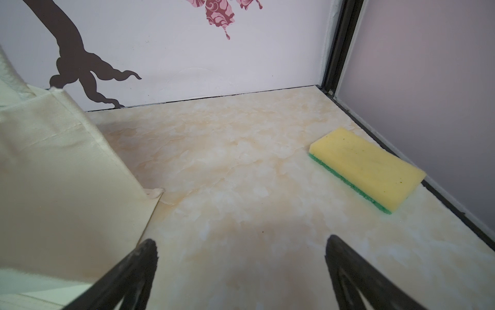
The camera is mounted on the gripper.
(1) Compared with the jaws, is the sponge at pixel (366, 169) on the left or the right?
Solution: Right.
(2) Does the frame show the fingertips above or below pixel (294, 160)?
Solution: Below.
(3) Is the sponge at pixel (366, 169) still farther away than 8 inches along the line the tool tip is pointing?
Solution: Nope.
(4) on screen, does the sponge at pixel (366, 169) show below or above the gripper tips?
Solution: Above.
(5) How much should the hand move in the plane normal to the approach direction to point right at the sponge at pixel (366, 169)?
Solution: Right 6.3 inches, down 1.3 inches.
